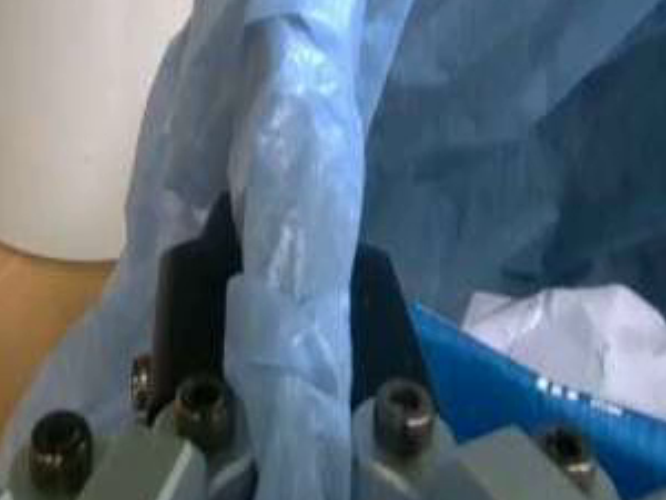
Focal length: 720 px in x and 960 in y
Is the spot at pixel (x=54, y=41) less than 70 cm from the camera? Yes or no?
Yes.

Which is nearer to us in this shot, the spot at pixel (x=72, y=236) or the spot at pixel (x=402, y=487)?
The spot at pixel (x=402, y=487) is closer to the camera.

i need the depth for the spot at pixel (x=263, y=30)
Around 10.9 cm.

What's the camera depth reading for the spot at pixel (x=269, y=152)?
Around 10.3 cm.

Tell me how far into the scene the spot at pixel (x=496, y=470) sits, measured from the camera.
Looks like 8.3 cm.

How much distance lies between the spot at pixel (x=402, y=487) and the spot at pixel (x=54, y=41), point to point?
About 33.3 cm, straight-line.

